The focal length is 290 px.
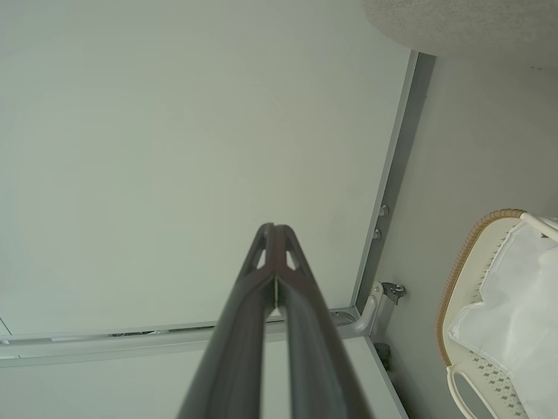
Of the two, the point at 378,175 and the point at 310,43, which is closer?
the point at 310,43

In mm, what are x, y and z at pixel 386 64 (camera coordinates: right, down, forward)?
(240, -323, 640)

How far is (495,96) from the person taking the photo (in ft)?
1.72

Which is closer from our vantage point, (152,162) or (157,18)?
(157,18)

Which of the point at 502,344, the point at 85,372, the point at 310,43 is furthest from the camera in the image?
the point at 85,372

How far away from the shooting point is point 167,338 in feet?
2.84

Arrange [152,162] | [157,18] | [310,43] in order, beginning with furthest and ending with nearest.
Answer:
[152,162] > [310,43] > [157,18]

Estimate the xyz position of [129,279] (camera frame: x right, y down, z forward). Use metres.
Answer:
(-0.433, 0.202, 0.806)

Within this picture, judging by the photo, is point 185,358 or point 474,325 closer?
point 474,325

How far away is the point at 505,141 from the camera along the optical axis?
0.51 m

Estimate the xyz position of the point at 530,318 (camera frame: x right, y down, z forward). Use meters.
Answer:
(0.374, 0.161, 0.427)

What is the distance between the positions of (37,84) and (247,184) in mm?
490

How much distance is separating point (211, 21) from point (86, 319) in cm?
91.4

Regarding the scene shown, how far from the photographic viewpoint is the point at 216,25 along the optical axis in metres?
0.56

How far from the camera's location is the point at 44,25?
0.49 m

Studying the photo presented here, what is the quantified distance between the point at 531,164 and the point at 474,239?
0.18 metres

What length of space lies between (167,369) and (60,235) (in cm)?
46.2

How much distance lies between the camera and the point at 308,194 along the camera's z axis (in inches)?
30.77

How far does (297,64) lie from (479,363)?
64.6 centimetres

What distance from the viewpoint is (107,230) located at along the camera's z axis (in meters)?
0.72

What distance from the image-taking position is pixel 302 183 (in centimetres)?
76.2

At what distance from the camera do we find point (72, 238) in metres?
0.71

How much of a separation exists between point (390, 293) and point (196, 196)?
1.961 feet
